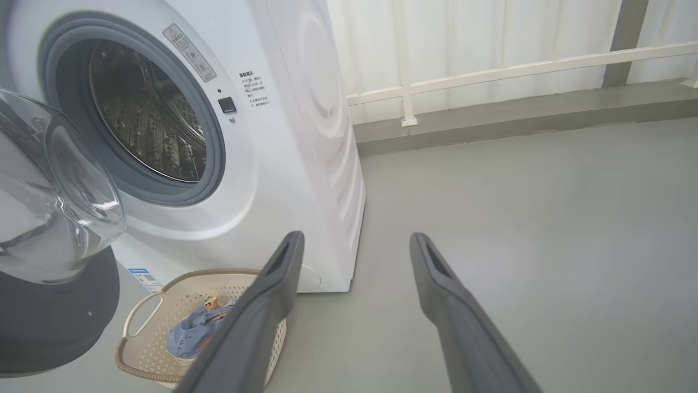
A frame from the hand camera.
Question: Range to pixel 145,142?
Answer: around 65.6cm

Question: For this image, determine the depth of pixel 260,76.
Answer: around 36.7cm

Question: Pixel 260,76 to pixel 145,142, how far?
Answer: around 48.0cm

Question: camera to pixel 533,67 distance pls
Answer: around 108.4cm

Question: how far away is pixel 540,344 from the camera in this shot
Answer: around 47.8cm

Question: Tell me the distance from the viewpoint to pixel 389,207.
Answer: around 92.2cm

